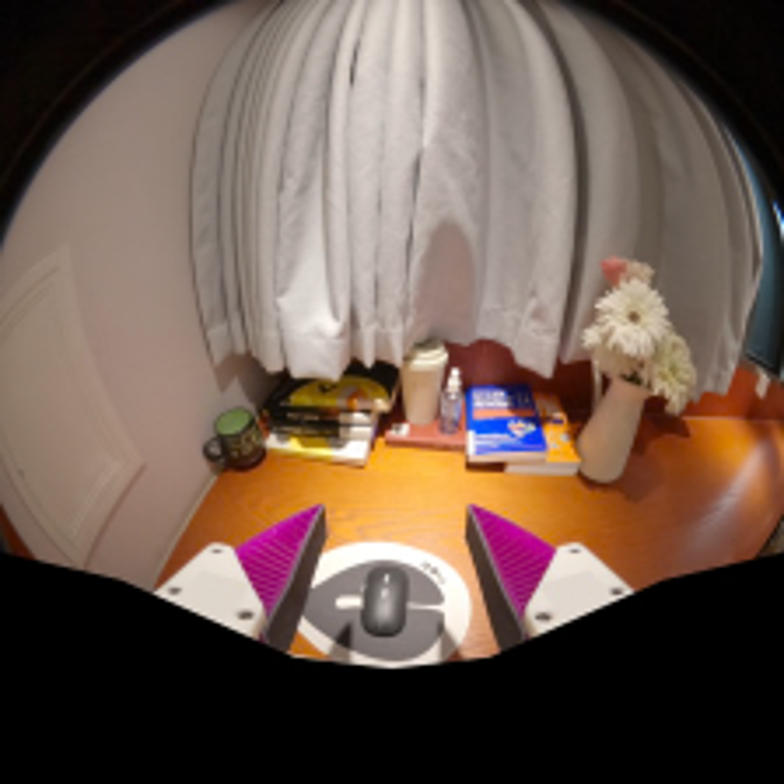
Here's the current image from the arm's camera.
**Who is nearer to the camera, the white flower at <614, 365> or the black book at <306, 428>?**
the white flower

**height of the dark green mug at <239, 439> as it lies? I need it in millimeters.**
roughly 100 mm

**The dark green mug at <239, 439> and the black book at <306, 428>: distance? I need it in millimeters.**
roughly 135 mm

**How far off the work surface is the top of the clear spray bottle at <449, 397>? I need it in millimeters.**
roughly 155 mm

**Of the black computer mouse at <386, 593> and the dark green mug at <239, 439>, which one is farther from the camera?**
the dark green mug

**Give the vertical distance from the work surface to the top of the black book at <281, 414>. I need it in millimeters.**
roughly 75 mm

